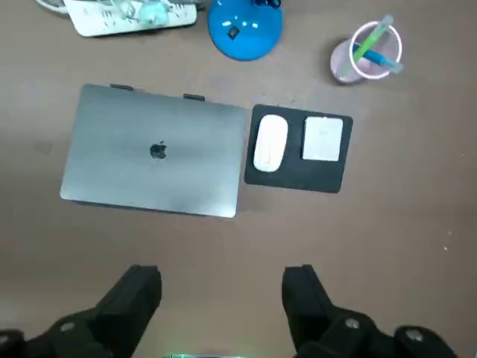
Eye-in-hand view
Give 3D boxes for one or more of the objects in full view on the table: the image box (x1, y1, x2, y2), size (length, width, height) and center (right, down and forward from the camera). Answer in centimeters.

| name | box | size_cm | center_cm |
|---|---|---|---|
| silver laptop | [60, 84, 247, 218] | [30.1, 19.9, 9.0] | [-14.6, -5.3, 53.5] |

